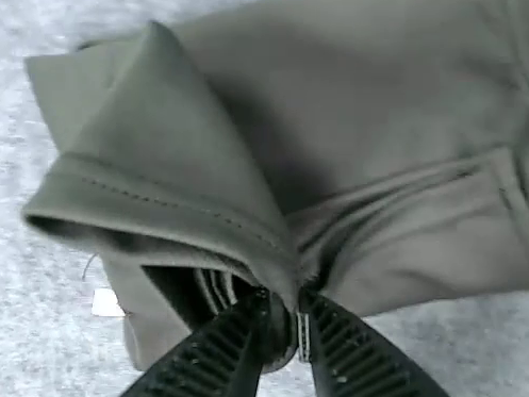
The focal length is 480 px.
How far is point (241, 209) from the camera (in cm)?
13.9
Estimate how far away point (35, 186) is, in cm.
22.5
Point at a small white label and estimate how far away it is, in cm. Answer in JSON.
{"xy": [105, 304], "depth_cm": 24.4}
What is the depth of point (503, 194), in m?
0.21
